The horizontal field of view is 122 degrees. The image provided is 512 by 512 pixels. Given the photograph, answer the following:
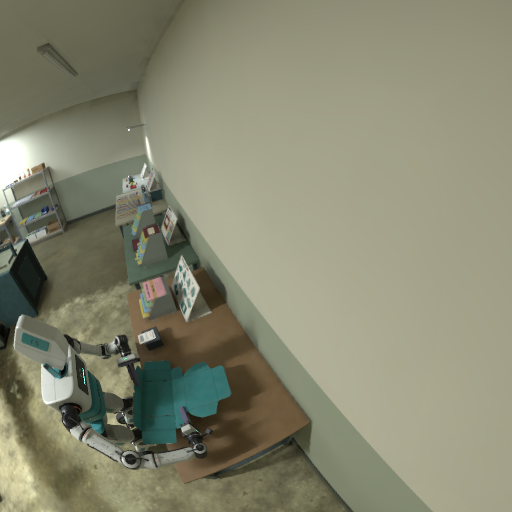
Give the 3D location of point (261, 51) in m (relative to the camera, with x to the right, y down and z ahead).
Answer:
(0.015, -0.576, 0.504)

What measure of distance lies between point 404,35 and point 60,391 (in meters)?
1.508

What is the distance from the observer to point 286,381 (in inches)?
45.64

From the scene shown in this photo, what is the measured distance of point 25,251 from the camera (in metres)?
2.521

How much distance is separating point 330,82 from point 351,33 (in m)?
0.119

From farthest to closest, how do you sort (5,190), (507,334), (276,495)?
(5,190) → (276,495) → (507,334)

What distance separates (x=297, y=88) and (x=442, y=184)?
0.389 m

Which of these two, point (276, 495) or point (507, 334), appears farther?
point (276, 495)

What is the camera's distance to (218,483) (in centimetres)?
120.1

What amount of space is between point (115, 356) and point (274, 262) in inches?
88.61

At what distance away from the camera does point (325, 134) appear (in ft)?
1.491

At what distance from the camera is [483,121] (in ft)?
0.583

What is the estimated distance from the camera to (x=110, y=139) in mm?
4399

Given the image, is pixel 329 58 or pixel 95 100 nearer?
pixel 329 58

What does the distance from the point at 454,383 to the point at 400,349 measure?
0.501 ft

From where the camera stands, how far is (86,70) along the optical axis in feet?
5.137

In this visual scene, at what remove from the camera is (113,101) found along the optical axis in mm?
3953

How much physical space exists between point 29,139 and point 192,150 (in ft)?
17.900

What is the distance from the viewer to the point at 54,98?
84.77 inches

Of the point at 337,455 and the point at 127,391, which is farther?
the point at 127,391

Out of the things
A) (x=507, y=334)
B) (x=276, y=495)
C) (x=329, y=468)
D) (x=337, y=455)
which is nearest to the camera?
(x=507, y=334)

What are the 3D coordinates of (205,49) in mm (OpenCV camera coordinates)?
(-224, -917, 772)

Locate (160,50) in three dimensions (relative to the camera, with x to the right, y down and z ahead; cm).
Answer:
(-84.5, -181.8, 145.2)
